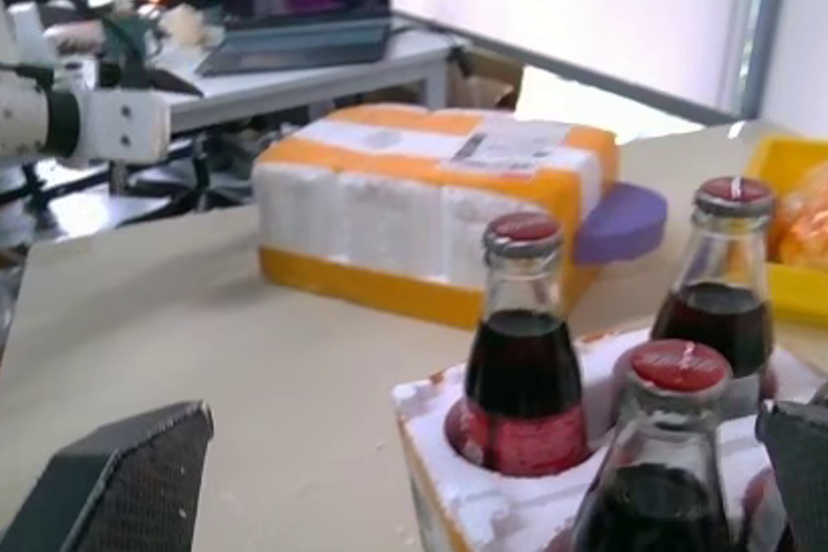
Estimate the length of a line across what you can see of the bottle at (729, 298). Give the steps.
True size ≈ 3.9 cm
Edge pixels: (665, 298), (764, 298)
Size in pixels = 764 − 665 = 99 px
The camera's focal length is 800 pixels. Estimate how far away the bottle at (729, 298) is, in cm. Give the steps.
Depth = focal length × true size ÷ size in pixels = 800 × 3.9 ÷ 99 = 31.5 cm
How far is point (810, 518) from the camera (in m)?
0.09
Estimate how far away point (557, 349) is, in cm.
30.2
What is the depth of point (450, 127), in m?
0.64
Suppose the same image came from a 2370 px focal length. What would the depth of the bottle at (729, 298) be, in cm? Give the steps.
Depth = focal length × true size ÷ size in pixels = 2370 × 3.9 ÷ 99 = 93.4 cm
